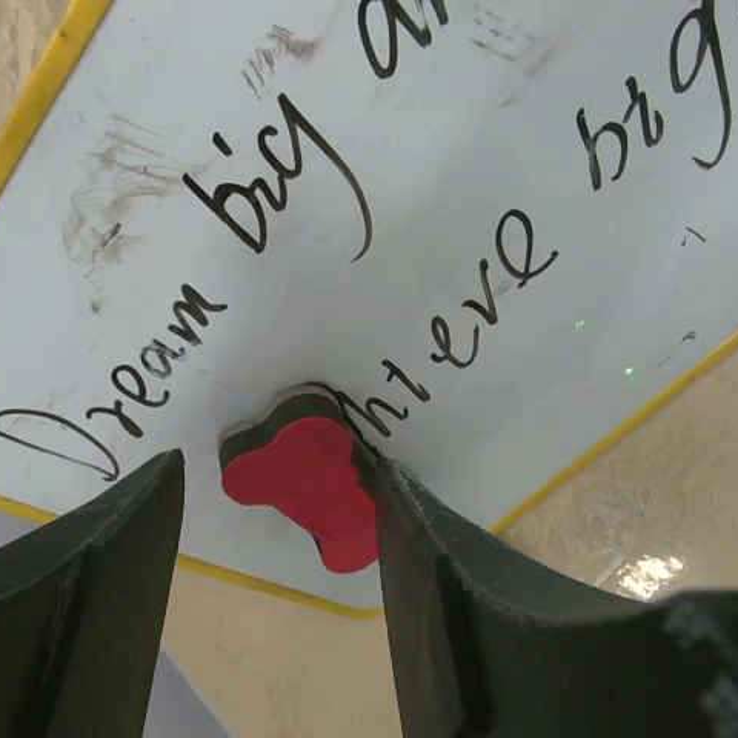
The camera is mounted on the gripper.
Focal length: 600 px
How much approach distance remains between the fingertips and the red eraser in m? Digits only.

0.009

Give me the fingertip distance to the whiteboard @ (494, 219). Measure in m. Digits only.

0.084

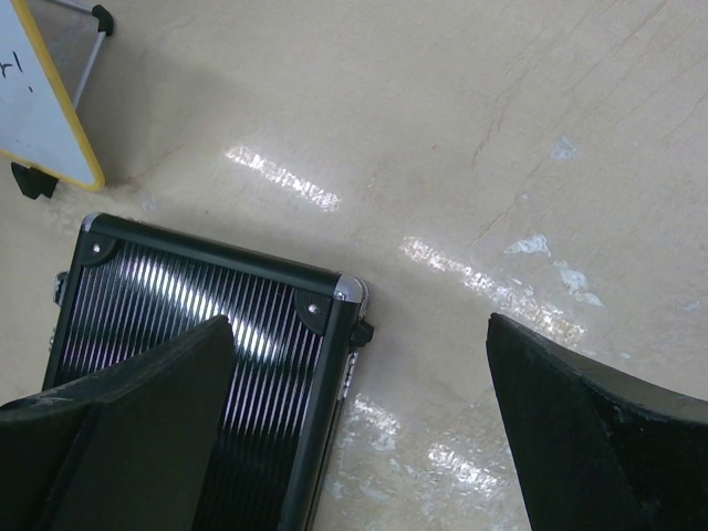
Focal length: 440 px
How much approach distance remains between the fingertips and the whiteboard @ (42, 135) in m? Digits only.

0.197

